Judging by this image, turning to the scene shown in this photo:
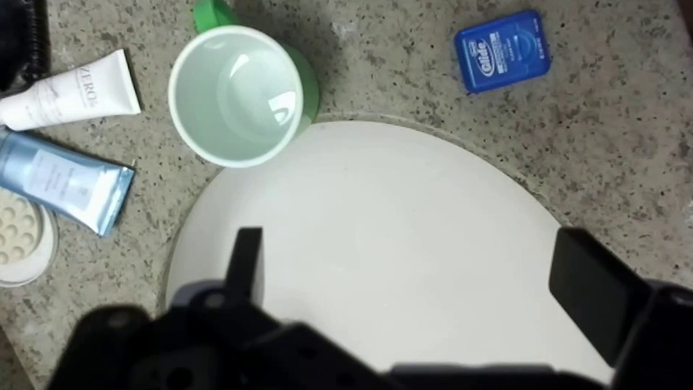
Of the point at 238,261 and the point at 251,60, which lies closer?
the point at 238,261

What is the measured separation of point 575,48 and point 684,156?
97 mm

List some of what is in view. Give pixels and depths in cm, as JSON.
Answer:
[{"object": "mug", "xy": [239, 96], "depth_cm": 34.5}]

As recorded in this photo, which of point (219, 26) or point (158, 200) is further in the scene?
point (158, 200)

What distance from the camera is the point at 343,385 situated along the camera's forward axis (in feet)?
0.28

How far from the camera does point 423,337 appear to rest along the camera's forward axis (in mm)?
408

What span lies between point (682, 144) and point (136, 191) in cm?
37.4

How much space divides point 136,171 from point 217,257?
0.09m

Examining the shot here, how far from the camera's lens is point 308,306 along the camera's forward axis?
41.4 cm

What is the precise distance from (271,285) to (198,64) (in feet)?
0.61

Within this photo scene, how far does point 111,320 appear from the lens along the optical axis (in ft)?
0.34

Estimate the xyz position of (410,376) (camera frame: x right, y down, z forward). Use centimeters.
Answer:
(1.1, 3.2, 9.7)

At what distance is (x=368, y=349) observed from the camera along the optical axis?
1.366 ft

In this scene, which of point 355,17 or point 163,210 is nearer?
point 355,17

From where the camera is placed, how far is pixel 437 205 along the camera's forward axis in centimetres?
38.3

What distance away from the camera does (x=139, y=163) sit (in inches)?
15.44

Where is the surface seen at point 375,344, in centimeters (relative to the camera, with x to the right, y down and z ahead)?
(2.2, 11.4, 41.4)

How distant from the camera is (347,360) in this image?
0.09 m
